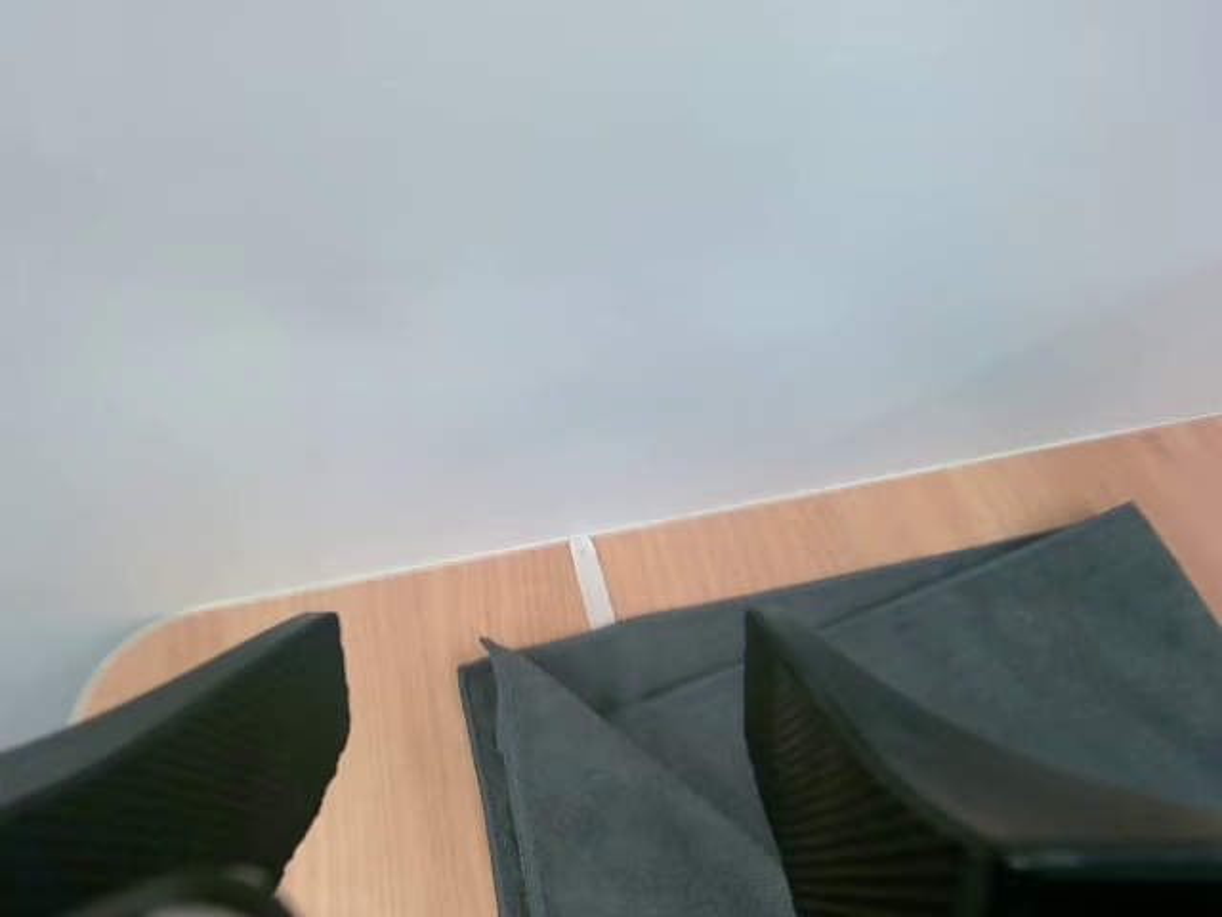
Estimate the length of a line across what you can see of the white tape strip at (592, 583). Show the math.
Real size ≈ 4.2 cm
Opposite edges: (580, 537), (603, 624)
Size in pixels = √((603 - 580)² + (624 - 537)²) = 90 px
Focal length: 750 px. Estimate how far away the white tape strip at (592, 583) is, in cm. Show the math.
Depth = focal length · real size / size in pixels = 750 · 4.2 / 90 = 35.0 cm
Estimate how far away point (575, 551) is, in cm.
35.0
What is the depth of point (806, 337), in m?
0.244
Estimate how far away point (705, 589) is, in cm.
34.8
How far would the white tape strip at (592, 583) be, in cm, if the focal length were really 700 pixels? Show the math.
Depth = focal length · real size / size in pixels = 700 · 4.2 / 90 = 32.7 cm
